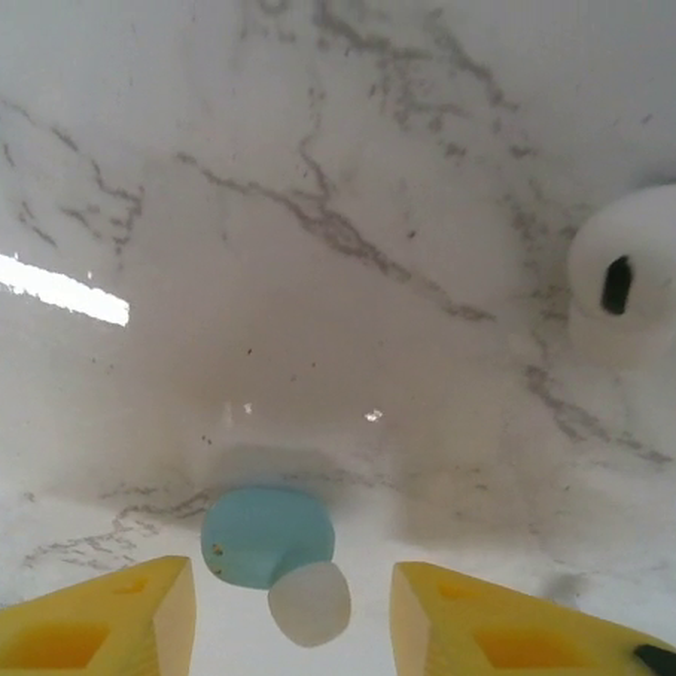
Q: Which way should I push the white earbud at (648, 268) to get it closer to the teal earbud at (261, 539): left or right, from the camera's view?
A: left
Q: Suppose a tracker confused the two and placed the teal earbud at (261, 539) at the white earbud at (648, 268)'s location. In the image, is its error toward the left or right?
A: right
Q: In a top-to-bottom list of what's in the photo, would the teal earbud at (261, 539) be placed ahead of the white earbud at (648, 268)?
A: no
